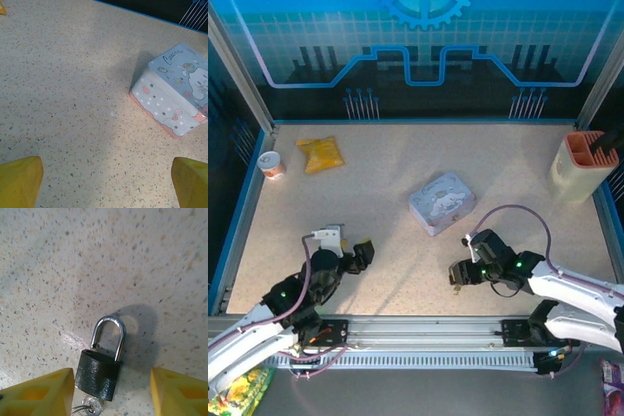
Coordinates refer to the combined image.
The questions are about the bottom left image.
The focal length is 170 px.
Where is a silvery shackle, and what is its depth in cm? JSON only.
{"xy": [109, 331], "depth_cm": 13.0}
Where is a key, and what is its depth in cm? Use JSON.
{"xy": [93, 408], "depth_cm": 13.2}
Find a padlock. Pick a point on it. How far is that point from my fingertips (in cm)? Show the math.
Where the fingertips would meet: at (112, 376), depth ≈ 9.3 cm
Padlock: at (100, 374), depth ≈ 11.4 cm
Ahead = object depth − fingertip depth = 11.4 − 9.3 = 2.1 cm
Right of the fingertips ≈ -0.8 cm
Down from the fingertips ≈ 0.6 cm
Distance = √(ahead² + right² + down²) = √(2.1² + (-0.8)² + 0.6²) = 2.3 cm
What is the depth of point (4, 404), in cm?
5.9
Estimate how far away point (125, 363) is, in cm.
12.5
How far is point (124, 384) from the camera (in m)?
0.125
